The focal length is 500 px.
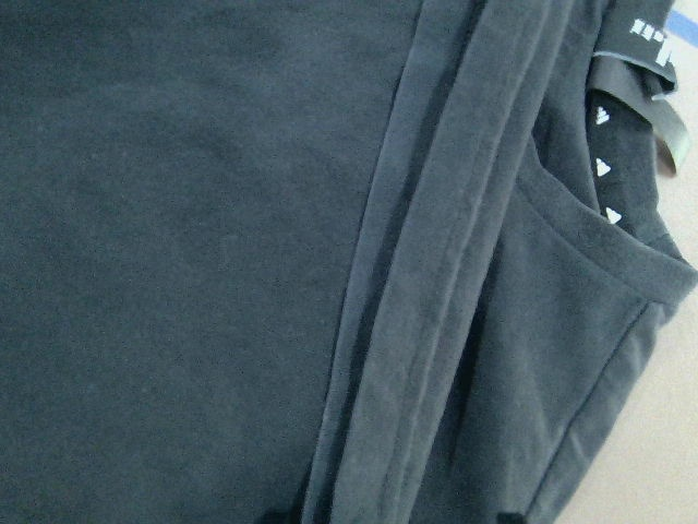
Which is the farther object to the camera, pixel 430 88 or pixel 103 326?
pixel 430 88

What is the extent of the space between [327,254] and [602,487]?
129mm

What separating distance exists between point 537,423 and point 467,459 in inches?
1.12

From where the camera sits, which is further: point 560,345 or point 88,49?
point 560,345

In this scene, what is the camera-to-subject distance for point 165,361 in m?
0.140

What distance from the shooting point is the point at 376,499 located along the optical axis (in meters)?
0.151

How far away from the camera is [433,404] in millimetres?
160

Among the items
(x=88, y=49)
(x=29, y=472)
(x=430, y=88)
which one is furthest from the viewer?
(x=430, y=88)

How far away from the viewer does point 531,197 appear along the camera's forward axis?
0.174 metres

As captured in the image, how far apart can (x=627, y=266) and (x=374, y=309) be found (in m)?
0.091

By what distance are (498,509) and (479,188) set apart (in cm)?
10.3

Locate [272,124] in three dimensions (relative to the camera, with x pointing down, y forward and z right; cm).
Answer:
(-4.2, 15.6, -2.4)

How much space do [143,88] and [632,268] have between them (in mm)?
170

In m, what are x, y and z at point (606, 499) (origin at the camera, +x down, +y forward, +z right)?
(0.085, 0.179, 0.091)

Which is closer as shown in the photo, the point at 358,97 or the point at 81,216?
the point at 81,216

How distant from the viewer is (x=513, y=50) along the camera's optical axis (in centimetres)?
17.6

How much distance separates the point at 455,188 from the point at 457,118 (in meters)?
0.024

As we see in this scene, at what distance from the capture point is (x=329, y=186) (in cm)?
15.9

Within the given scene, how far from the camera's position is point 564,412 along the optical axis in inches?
6.78

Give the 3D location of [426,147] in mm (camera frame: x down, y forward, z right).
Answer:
(-37, 167, 25)

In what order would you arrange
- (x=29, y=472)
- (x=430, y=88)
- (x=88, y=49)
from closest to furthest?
(x=29, y=472) < (x=88, y=49) < (x=430, y=88)

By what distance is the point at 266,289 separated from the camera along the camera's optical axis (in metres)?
0.150

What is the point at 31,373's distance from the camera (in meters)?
0.131
